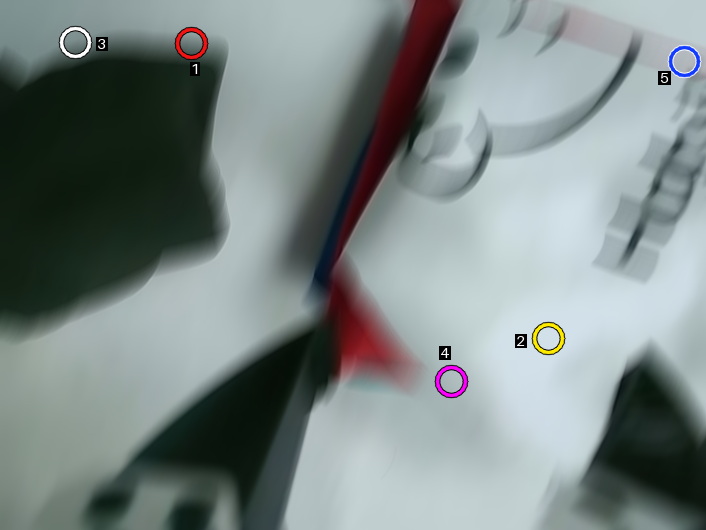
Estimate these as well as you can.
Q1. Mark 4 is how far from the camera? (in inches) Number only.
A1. 6.5

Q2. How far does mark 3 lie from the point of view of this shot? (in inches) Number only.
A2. 7.9

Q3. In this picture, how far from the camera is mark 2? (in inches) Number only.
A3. 6.3

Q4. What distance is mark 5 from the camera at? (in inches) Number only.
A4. 6.1

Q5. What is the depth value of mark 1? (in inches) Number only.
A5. 8.1

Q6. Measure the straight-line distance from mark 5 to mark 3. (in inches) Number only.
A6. 8.8

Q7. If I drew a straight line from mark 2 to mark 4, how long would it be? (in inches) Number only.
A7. 1.3

